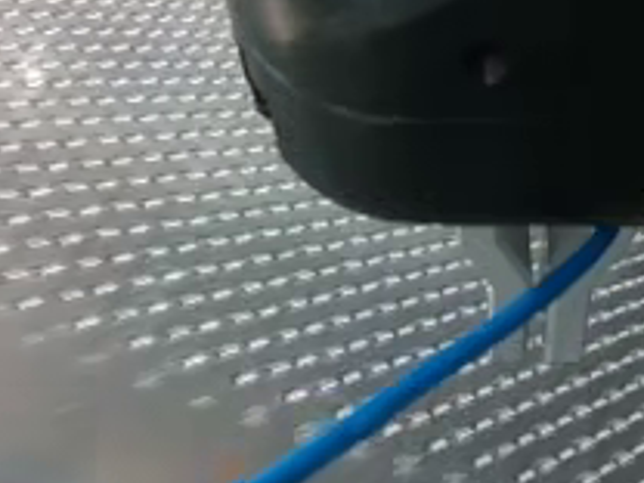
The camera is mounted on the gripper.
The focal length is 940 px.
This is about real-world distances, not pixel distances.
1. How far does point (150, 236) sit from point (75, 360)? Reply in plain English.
Measured point to point, point (75, 360) and point (150, 236) are 7.7 cm apart.
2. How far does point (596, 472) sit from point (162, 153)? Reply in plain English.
Measured point to point, point (162, 153) and point (596, 472) are 24.2 cm apart.
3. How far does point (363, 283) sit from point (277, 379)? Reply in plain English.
Measured point to point, point (277, 379) and point (363, 283) are 8.1 cm apart.
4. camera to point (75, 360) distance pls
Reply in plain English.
By my estimate, point (75, 360) is 34.0 cm from the camera.
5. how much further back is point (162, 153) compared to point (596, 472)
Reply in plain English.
Behind point (596, 472), at a greater camera distance, sits point (162, 153), by 6.4 cm.
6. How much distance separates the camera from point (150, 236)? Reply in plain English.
In camera coordinates, point (150, 236) has a depth of 40.2 cm.
